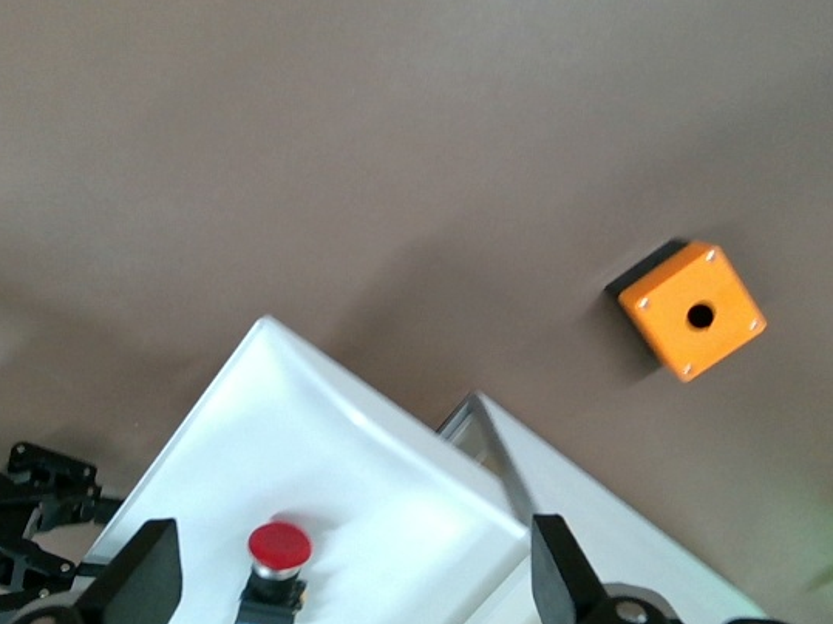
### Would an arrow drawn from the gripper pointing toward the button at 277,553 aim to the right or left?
left

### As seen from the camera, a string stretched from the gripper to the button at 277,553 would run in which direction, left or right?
left

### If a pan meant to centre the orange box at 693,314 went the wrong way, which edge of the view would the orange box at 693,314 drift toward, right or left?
right

